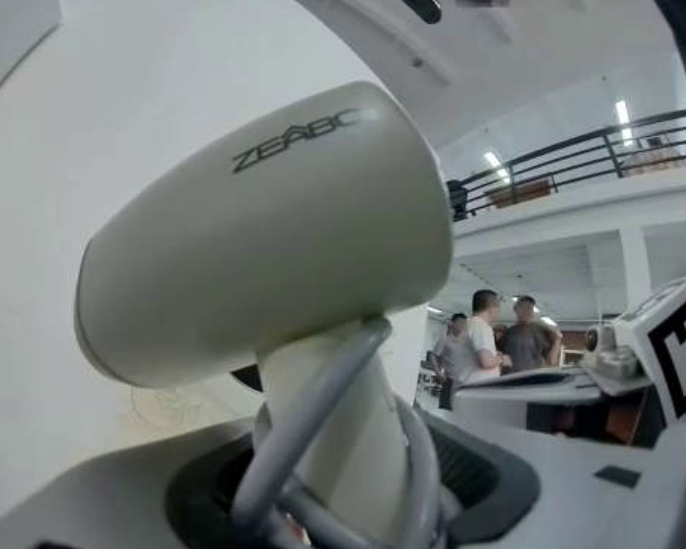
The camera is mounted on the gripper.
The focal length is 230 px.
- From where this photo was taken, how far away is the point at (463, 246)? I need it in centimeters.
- It's about 276.9 centimeters away.
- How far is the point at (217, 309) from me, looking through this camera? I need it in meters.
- 0.067 meters, roughly.
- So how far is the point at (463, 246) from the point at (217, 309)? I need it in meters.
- I get 3.175 meters.
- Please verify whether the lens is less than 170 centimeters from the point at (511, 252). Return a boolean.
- False
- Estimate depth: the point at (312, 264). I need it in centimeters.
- Depth: 6.5 centimeters.
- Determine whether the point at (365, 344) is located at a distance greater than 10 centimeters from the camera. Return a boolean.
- False
